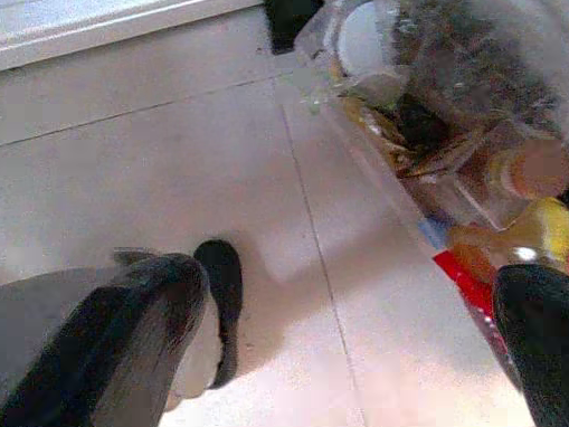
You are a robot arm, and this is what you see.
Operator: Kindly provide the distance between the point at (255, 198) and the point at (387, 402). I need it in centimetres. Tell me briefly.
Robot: approx 32.9 centimetres
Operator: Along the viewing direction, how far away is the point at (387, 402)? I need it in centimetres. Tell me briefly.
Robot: About 59.8 centimetres.
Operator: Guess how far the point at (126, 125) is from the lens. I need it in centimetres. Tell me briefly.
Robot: Estimated at 60.7 centimetres.
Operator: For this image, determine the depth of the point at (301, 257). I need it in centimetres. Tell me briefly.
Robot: Close to 60.1 centimetres.
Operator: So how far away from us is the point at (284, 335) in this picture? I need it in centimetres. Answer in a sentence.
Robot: The camera is 60.6 centimetres from the point at (284, 335).
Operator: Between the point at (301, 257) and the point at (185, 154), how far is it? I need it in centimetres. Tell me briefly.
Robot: Around 20.6 centimetres.
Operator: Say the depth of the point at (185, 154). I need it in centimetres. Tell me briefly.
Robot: Estimated at 61.2 centimetres.
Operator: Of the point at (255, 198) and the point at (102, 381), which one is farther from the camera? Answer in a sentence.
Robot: The point at (255, 198) is farther.
